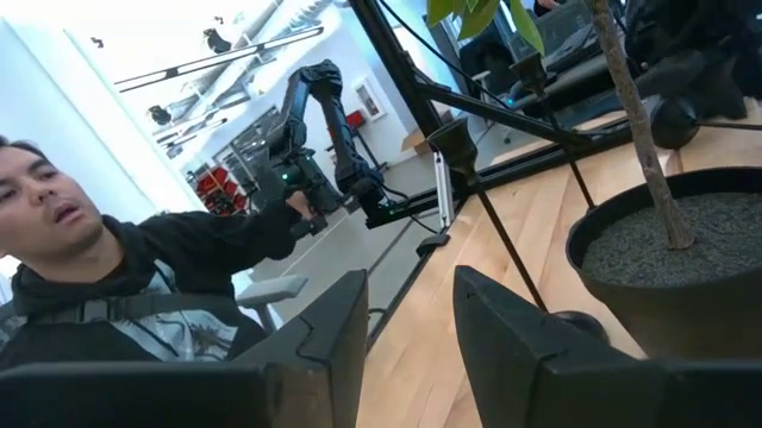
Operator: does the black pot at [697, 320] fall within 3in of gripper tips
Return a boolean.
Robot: false
